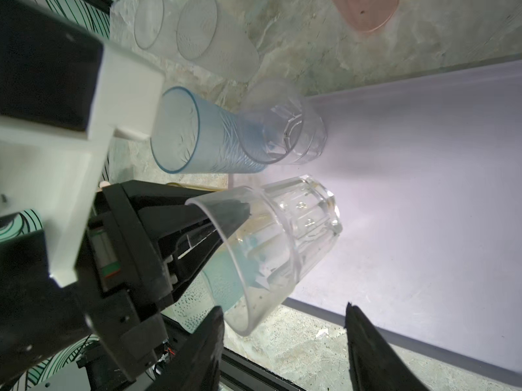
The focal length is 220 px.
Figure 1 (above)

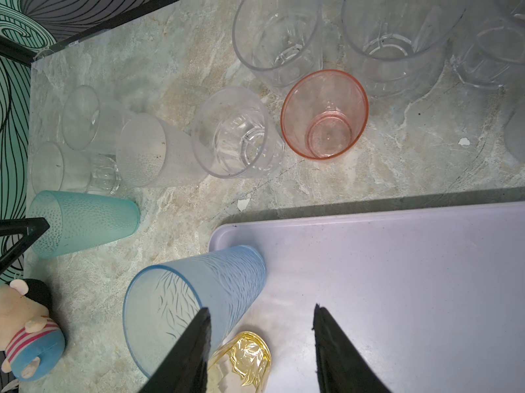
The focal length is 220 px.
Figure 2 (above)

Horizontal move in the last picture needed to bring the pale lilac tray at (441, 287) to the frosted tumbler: left.
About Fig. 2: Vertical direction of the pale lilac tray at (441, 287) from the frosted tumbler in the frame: down
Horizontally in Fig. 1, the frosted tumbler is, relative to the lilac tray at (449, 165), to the left.
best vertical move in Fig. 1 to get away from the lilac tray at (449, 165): down
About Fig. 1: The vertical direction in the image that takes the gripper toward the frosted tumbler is up.
